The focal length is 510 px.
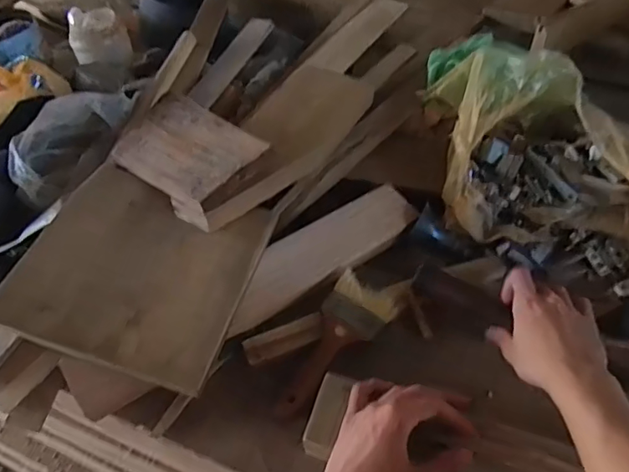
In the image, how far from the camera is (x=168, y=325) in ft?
1.759

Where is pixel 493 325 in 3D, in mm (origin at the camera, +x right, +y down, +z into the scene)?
(206, 103, 600)

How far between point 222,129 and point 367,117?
8.56 inches

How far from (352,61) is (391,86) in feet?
0.341

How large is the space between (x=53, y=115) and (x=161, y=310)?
410 millimetres

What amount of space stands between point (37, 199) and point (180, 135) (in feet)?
0.758

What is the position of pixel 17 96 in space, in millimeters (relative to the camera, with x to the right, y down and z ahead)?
(-450, -211, 744)

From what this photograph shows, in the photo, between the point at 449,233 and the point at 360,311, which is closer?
the point at 360,311

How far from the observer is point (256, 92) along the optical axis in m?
0.853

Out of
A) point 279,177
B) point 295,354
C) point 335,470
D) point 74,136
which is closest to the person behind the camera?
point 335,470

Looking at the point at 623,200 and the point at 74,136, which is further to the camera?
the point at 74,136

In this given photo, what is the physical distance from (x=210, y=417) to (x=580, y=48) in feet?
2.735

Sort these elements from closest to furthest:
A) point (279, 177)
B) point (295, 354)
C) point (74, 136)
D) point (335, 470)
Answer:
point (335, 470)
point (295, 354)
point (279, 177)
point (74, 136)

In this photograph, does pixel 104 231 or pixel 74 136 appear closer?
pixel 104 231

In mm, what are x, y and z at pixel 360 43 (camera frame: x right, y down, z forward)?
(76, -325, 867)

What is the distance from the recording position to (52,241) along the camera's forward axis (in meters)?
0.592

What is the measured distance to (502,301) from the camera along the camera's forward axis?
0.585 m

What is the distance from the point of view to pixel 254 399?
54.8 centimetres

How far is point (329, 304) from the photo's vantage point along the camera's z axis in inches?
23.76

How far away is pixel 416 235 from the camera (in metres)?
0.674

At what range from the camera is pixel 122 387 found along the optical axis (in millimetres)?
514

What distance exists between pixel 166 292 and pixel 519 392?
0.395m

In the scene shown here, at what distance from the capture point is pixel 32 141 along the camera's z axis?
2.368ft
